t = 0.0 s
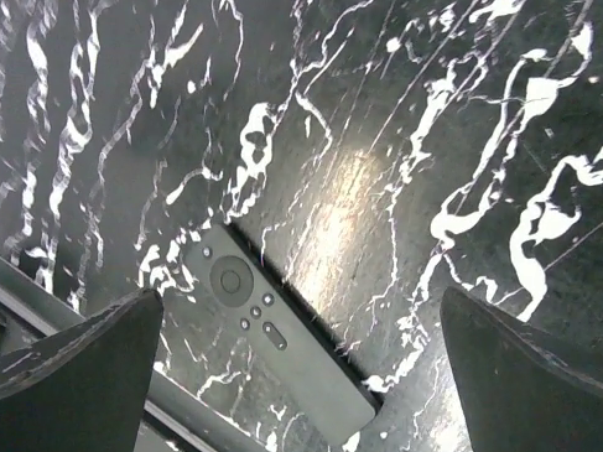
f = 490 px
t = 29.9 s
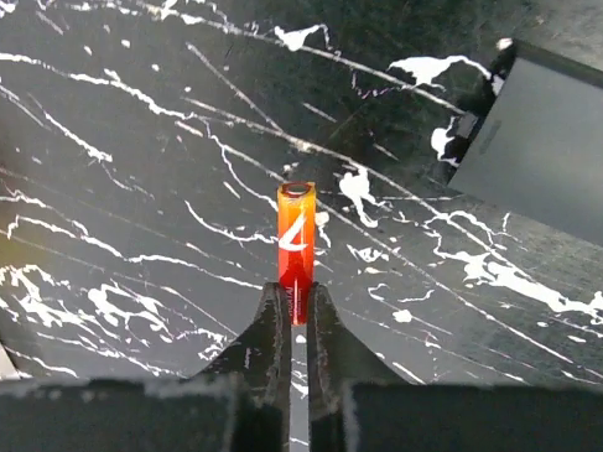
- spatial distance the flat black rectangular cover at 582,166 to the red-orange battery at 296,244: 7.4 cm
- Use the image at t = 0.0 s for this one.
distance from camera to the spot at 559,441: 7.9 cm
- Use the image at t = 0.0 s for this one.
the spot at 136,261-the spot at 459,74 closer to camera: the spot at 459,74
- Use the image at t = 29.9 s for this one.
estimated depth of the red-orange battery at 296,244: 13.2 cm
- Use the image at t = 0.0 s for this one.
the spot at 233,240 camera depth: 30.5 cm
